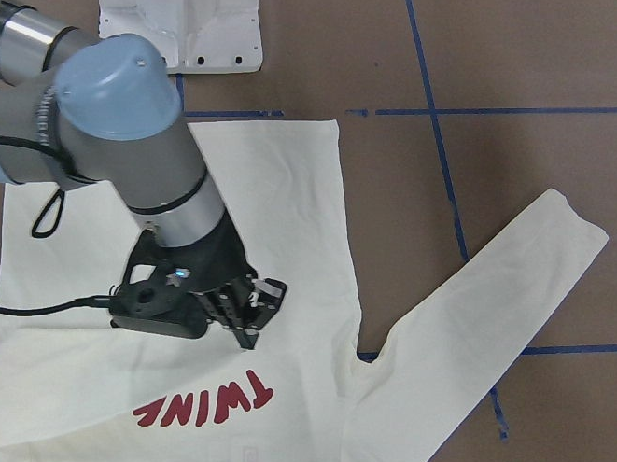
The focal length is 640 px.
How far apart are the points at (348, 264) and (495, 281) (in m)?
0.20
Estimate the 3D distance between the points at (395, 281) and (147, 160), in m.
0.54
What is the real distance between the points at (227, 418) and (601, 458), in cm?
47.3
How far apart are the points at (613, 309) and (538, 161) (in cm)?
25.3
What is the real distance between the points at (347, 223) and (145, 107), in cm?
55.2
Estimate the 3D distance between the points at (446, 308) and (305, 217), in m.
0.23
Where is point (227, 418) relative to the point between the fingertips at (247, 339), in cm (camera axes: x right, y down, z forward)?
-2.2, 11.2, 13.0
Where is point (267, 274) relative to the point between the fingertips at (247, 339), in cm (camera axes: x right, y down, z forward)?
3.3, -6.9, 20.9
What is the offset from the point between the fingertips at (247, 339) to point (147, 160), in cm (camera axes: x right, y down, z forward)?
-7.8, -14.8, -22.2
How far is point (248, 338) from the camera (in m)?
0.66
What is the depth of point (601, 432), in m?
0.82
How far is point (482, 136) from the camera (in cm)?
101.4
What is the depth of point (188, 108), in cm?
100.5
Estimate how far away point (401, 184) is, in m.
0.97
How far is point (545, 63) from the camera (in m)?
1.08
